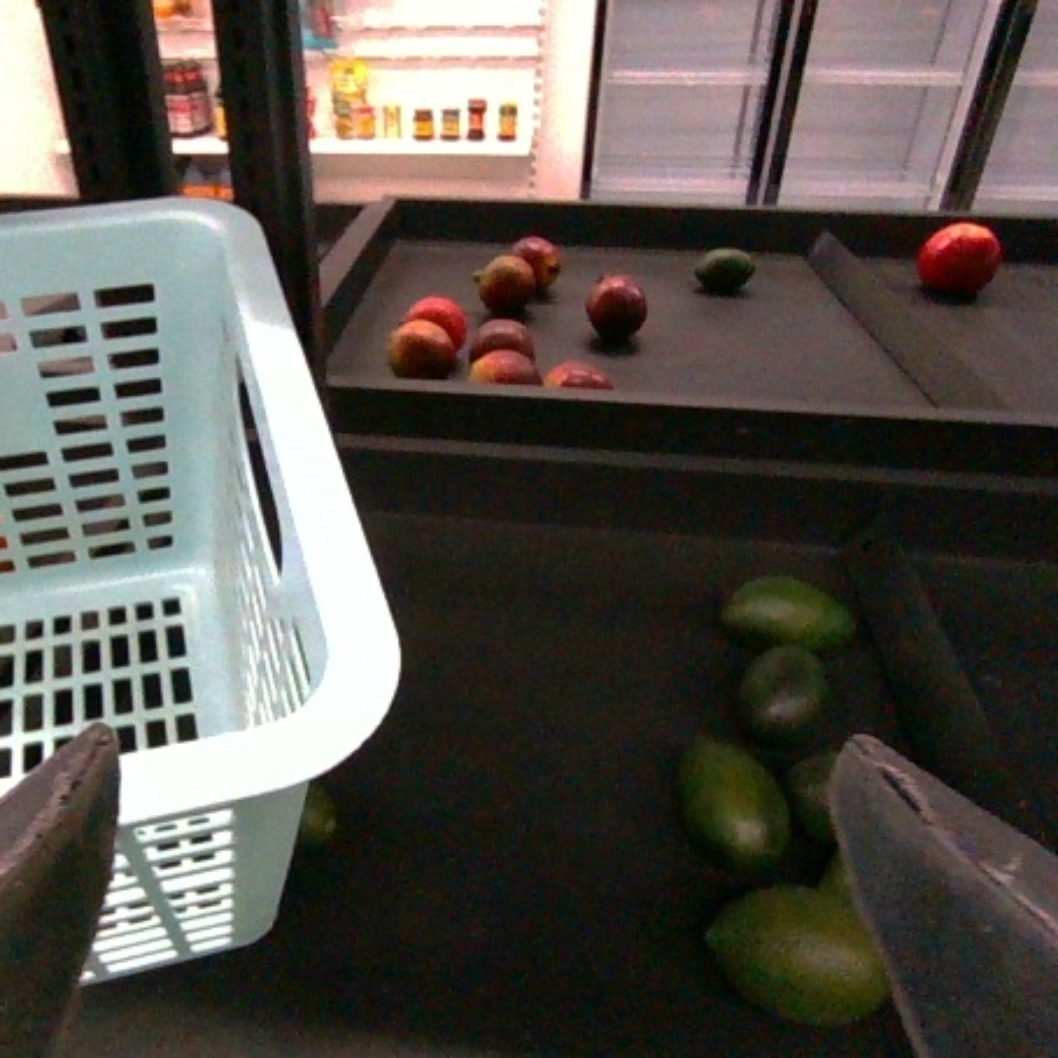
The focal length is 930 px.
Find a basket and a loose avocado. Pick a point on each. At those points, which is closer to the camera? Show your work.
Basket: at (306, 593), depth: about 24.3 cm
Loose avocado: at (737, 802), depth: about 53.6 cm
Comparison: 24.3 < 53.6
Answer: basket
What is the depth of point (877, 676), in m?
0.680
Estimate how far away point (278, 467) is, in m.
0.273
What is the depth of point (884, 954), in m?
0.092
